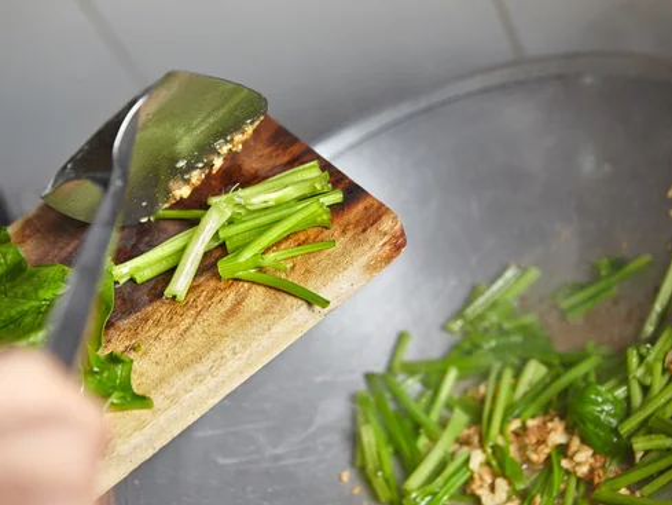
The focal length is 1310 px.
Q: how far between the metal spatula at (139, 179) and the green leafy vegetable at (110, 363)
No need to be exact.
A: about 4 inches
Q: I'd like the real length of the bright green stalk at (276, 213), please. No need to be exact.
A: about 2 inches
